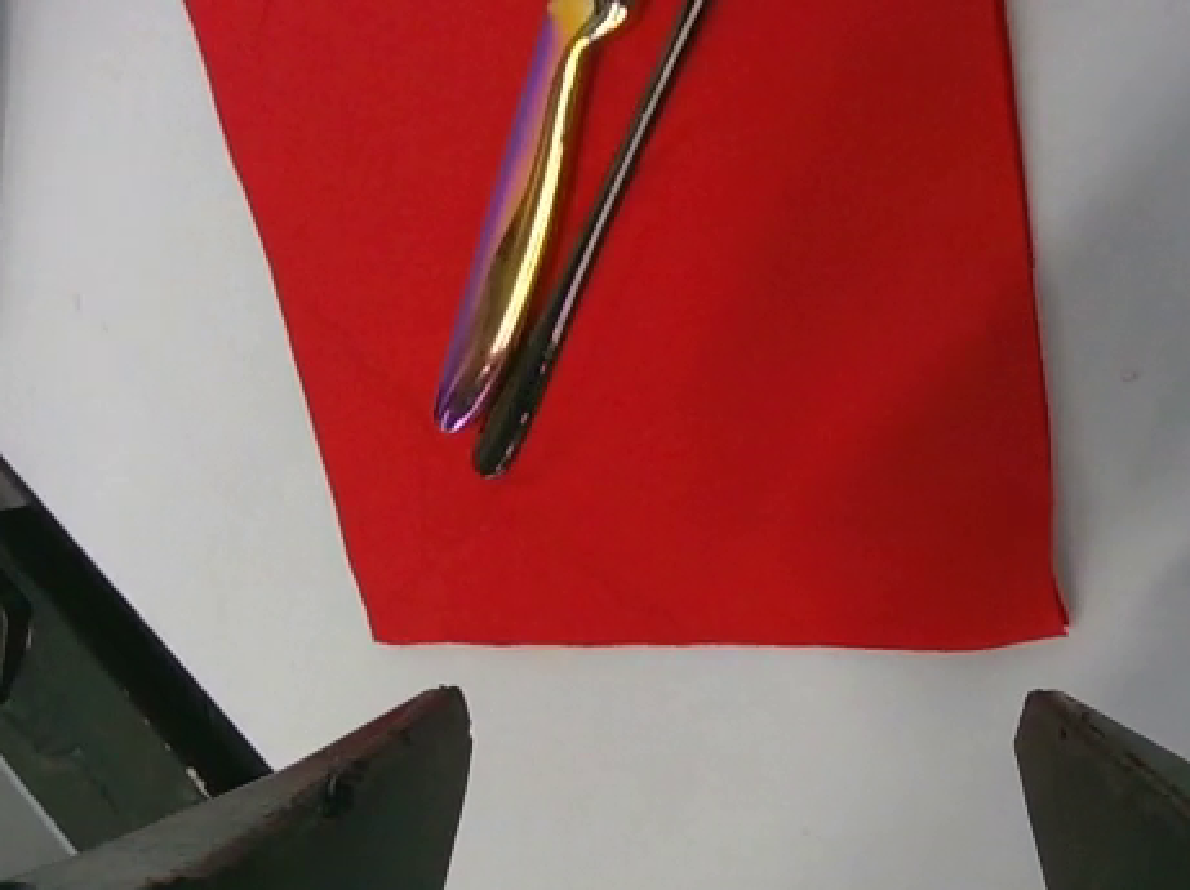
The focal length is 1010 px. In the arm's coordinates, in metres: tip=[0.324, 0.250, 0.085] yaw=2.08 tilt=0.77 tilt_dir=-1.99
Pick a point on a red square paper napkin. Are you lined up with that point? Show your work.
Red square paper napkin: at (786, 447)
Spot straight below the gripper: (907, 594)
Gap right in the picture ≈ -0.027 m
Gap up in the picture ≈ 0.028 m
Picture right, in the arm's axes = (cos(yaw), sin(yaw)) = (cos(2.08), sin(2.08)) = (-0.487, 0.873)
Picture up, in the arm's axes = (-sin(yaw), cos(yaw)) = (-0.873, -0.487)
Move = gap right × picture right + gap up × picture up = -0.027 × (-0.487, 0.873) + 0.028 × (-0.873, -0.487) = (-0.011, -0.037) m
Target = tip + move = (0.324, 0.250) + (-0.011, -0.037) = (0.313, 0.213) m
Distance to move = √((-0.011)² + (-0.037)²) = 0.039 m
Lined up (within 0.02 m)? 0.039 ≥ 0.02, so no
